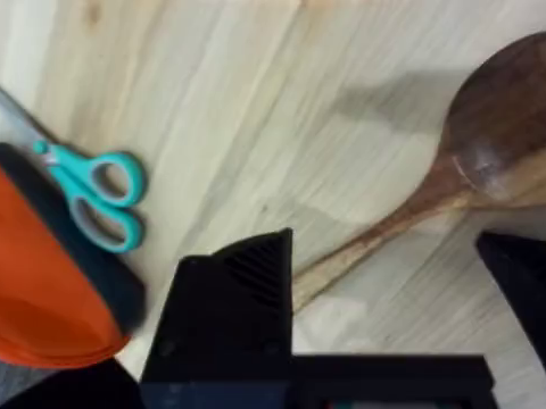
[request] If I'm looking through this camera, how far away is point (356, 18)? In meters, please.
[reply] 0.215 metres.
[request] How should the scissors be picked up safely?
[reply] Grip them by the handles and keep the blades closed and pointed away from people.
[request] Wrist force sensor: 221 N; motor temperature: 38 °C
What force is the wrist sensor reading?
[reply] The wrist force sensor reads 221 N.
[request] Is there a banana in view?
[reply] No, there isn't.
[request] Determine the distance from the spoon at (524, 126) to point (291, 127). In meters, please.
[reply] 0.121 metres.
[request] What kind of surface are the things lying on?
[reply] They are lying on a light-coloured surface with a wood grain.
